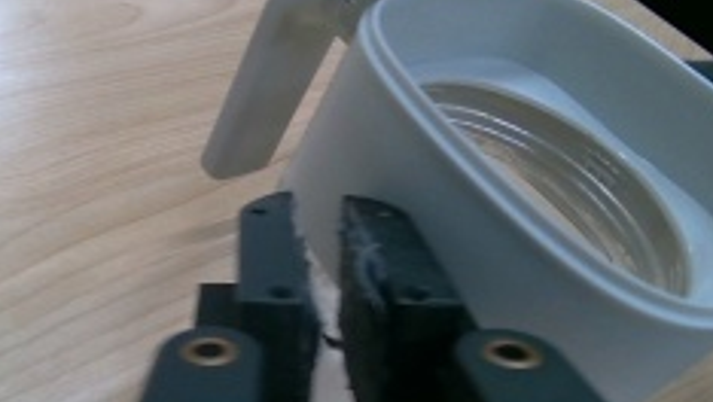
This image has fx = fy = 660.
How do the container @ column 461, row 242 and the point at column 257, row 190 compare, which is closer to the camera?
=> The container @ column 461, row 242.
what depth is the point at column 653, row 245 at
(Unit: inches) Round it.
=> 5 inches.
What's the distance from my viewpoint to the point at column 409, row 312? (Unit: inches) Round it.
=> 3 inches.
